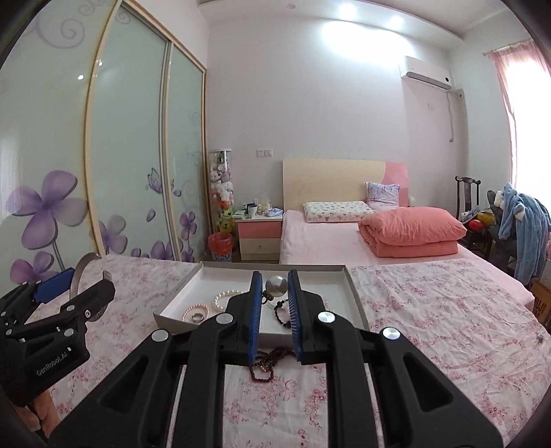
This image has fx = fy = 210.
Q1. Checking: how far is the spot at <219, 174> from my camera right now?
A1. I'd estimate 7.0 feet.

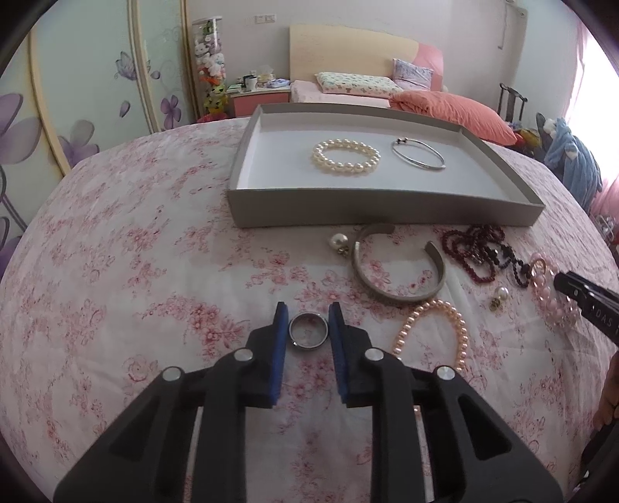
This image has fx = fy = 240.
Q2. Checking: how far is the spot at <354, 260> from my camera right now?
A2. I'd estimate 0.5 feet.

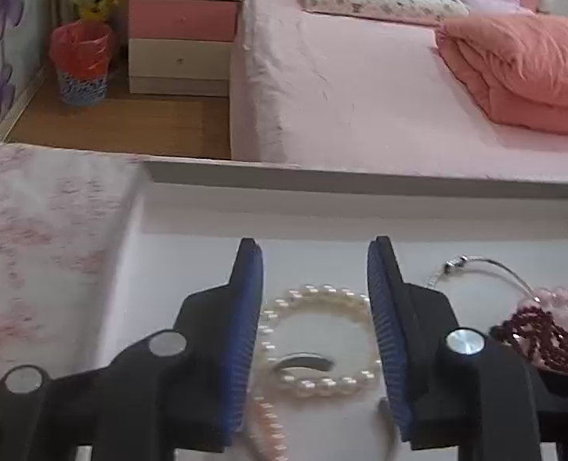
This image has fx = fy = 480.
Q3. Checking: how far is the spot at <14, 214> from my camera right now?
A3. I'd estimate 0.9 feet.

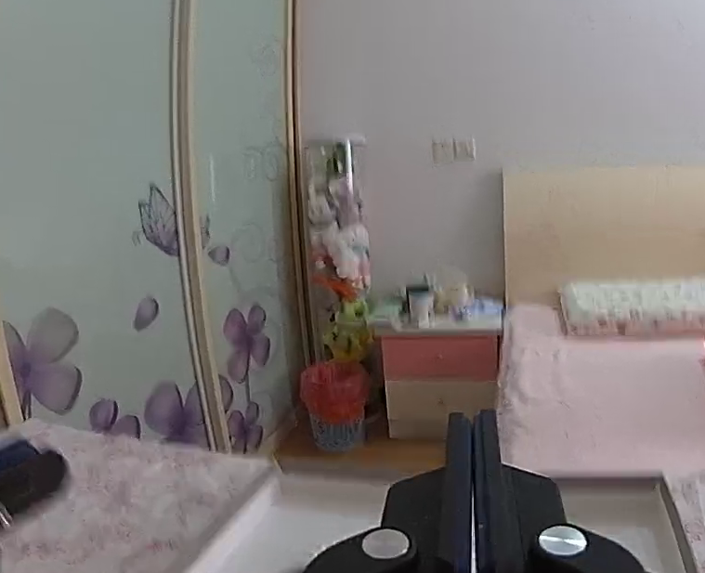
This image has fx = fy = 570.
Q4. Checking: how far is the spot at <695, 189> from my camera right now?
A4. I'd estimate 6.4 feet.

